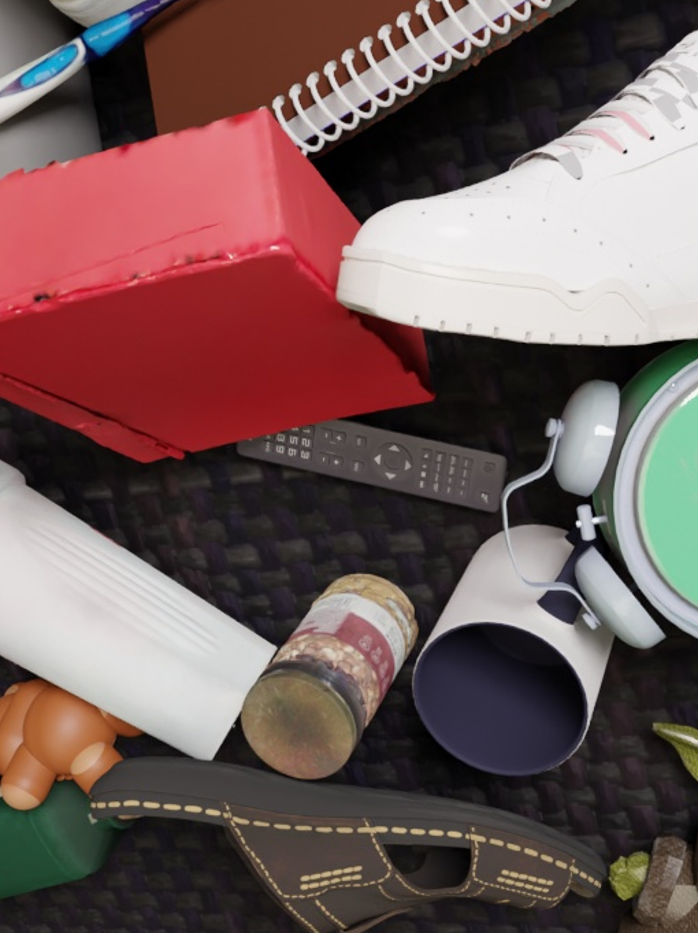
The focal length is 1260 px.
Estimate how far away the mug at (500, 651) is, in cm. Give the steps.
Opposite edges: (515, 525), (515, 776)
True size ≈ 11.5 cm
Apparent size = 776 − 525 = 251 px
Depth = focal length × true size / apparent size = 1260 × 11.5 / 251 = 57.7 cm
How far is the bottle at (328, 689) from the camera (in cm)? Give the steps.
Opposite edges: (385, 578), (273, 768)
True size ≈ 10.9 cm
Apparent size = √((385 − 273)² + (768 − 578)²) = 221 px
Depth = focal length × true size / apparent size = 1260 × 10.9 / 221 = 62.1 cm
